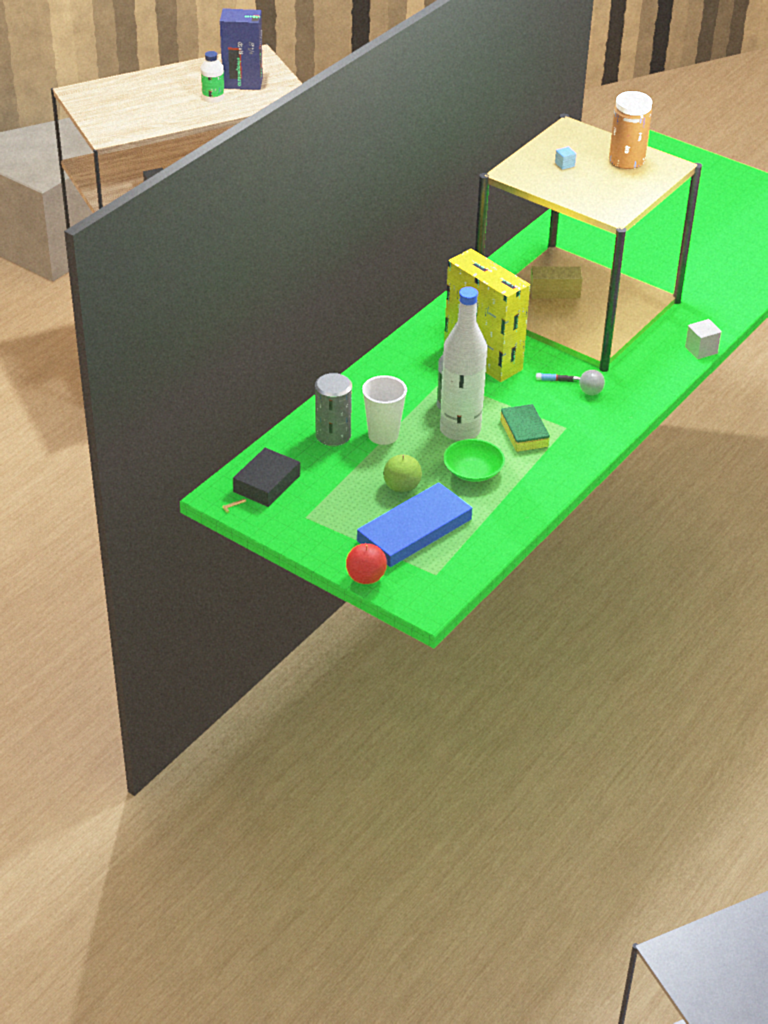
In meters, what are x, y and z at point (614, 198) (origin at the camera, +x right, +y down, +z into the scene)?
(0.425, -0.578, 3.381)

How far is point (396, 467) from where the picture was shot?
10.477ft

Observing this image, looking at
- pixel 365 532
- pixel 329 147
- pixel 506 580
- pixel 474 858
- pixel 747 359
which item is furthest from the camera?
pixel 747 359

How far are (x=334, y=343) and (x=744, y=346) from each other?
1752mm

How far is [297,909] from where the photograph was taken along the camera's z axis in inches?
145.22

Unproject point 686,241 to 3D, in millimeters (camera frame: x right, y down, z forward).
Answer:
(590, -528, 3579)

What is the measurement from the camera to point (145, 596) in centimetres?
360.0

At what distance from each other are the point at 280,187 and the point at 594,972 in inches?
64.23

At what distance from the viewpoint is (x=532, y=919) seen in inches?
144.95

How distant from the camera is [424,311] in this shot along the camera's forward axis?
3.64 m

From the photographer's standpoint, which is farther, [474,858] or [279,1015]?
[474,858]

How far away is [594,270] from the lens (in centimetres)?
373.7

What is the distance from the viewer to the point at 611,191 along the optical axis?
3399 millimetres

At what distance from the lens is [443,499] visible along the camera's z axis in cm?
317.9

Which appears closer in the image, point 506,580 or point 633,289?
point 633,289

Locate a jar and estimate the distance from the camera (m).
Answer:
[630, 130], 3.398 m

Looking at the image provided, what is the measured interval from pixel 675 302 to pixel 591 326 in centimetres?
20.5

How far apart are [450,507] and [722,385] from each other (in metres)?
2.04
